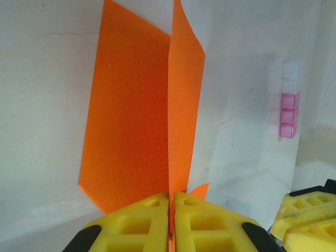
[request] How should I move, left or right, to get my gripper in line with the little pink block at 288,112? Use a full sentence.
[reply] To center on the little pink block at 288,112, the arm must translate right.
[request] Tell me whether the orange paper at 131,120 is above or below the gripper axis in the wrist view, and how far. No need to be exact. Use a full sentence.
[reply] Seen from the wrist camera, the orange paper at 131,120 sits off the gripper axis vertically, at 20 mm up.
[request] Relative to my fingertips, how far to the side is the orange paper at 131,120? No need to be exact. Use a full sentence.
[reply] For the fingers to line up with the orange paper at 131,120, the hand should shift 24 mm to the left.
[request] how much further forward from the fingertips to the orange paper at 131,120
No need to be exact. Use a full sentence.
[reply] In the gripper's forward direction, the gap from the tips to the orange paper at 131,120 measures 46 mm.
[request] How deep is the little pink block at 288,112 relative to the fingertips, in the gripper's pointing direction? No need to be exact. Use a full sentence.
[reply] The axial distance from the jaws to the little pink block at 288,112 is 285 mm.
